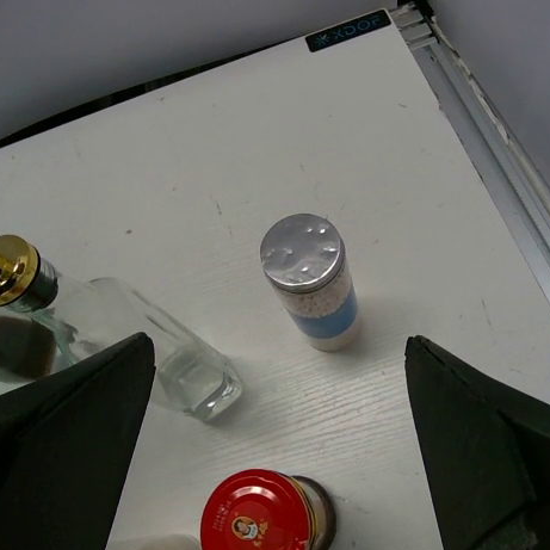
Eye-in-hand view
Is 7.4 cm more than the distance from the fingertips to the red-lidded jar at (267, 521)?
No.
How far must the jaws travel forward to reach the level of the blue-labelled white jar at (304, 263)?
13.2 cm from the fingertips.
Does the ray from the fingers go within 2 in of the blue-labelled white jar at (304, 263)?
No.
